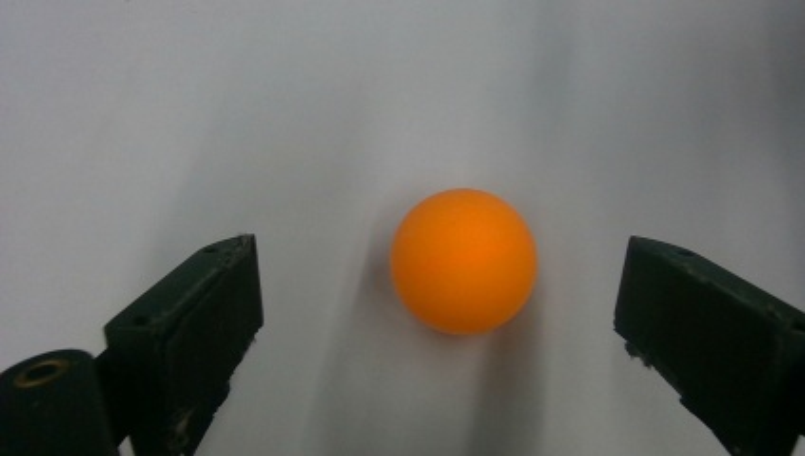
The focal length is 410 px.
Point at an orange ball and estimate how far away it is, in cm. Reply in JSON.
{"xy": [466, 246], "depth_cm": 9.9}
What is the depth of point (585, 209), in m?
0.140
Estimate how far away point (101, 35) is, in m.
0.181
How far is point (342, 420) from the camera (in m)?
0.122
